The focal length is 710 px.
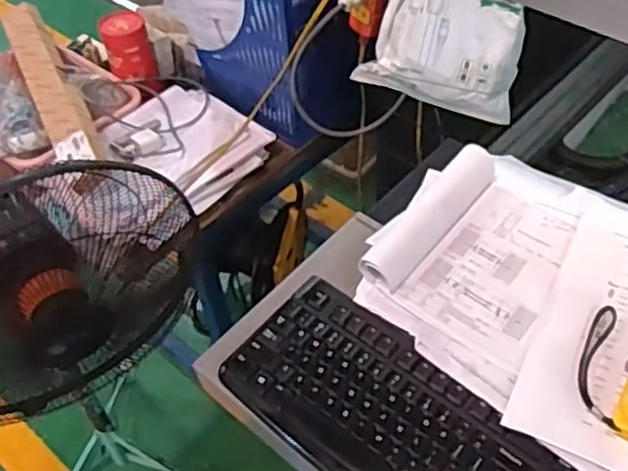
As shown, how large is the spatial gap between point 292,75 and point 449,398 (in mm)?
749

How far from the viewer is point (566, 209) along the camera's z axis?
0.801m

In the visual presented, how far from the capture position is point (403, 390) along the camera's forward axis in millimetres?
664

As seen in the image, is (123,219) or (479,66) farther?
(123,219)

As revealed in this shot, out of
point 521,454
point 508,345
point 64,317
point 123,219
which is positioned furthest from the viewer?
point 123,219

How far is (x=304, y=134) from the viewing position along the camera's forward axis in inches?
55.58

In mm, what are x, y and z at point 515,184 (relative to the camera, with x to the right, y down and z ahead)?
(238, -59, 835)

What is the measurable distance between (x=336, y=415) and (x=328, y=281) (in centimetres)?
16.5

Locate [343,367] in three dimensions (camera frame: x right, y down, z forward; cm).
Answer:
(3.0, 12.9, 68.8)

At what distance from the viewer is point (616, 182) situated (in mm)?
2294

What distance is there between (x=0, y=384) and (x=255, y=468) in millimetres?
938

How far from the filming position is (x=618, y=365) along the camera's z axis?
653mm

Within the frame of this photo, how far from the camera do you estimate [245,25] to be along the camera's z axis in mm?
1264

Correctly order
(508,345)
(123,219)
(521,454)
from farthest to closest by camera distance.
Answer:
(123,219) > (508,345) > (521,454)

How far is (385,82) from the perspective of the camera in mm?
1057

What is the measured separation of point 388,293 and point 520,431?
0.189m

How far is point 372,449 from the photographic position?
2.076 ft

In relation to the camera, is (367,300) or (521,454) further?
(367,300)

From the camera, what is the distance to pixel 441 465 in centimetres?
61.4

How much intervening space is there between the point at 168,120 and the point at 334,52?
1.215 feet

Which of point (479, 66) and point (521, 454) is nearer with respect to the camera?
point (521, 454)

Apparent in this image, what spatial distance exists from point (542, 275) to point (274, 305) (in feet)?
0.927

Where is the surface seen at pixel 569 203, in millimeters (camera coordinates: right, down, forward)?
(294, -36, 809)
